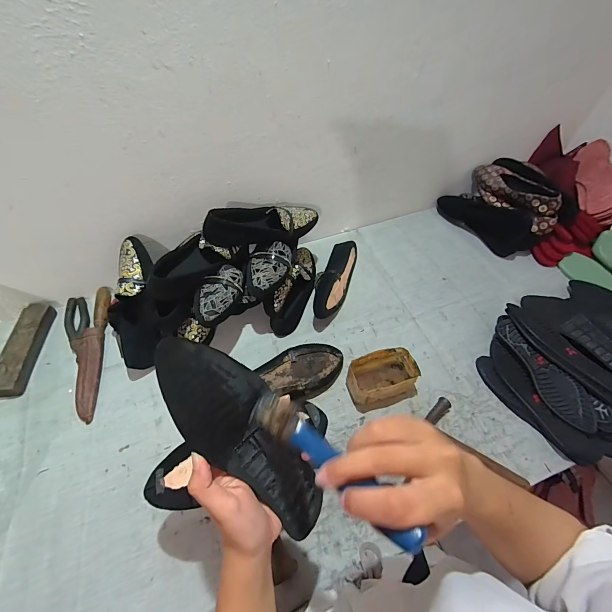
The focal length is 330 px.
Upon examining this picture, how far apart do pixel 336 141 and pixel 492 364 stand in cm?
56.5

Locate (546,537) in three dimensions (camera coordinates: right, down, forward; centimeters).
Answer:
(21.7, 20.9, 29.3)

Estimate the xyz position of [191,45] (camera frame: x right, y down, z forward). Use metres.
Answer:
(-0.168, -0.383, 0.479)

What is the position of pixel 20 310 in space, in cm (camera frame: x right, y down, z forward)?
(-61.5, 1.0, 70.3)

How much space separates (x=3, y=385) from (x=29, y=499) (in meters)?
0.219

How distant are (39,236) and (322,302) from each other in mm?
555

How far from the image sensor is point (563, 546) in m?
0.294

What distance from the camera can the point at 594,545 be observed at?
276 millimetres

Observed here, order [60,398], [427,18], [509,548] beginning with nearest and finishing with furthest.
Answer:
1. [509,548]
2. [427,18]
3. [60,398]

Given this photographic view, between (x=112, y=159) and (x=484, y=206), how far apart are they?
0.903m

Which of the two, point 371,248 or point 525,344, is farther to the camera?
point 371,248

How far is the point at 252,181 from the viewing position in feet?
2.258

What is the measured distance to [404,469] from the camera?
194mm

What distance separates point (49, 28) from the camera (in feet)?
1.355

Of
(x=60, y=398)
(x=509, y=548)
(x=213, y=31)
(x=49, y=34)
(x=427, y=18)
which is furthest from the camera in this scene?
(x=60, y=398)

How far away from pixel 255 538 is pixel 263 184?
0.632 meters

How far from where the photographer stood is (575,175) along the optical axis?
902 mm

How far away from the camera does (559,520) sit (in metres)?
0.304

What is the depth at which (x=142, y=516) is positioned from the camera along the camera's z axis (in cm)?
50.6

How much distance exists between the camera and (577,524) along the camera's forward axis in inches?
11.91

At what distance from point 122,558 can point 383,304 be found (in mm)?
656

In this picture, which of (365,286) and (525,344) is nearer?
(525,344)

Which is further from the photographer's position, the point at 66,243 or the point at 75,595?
the point at 66,243
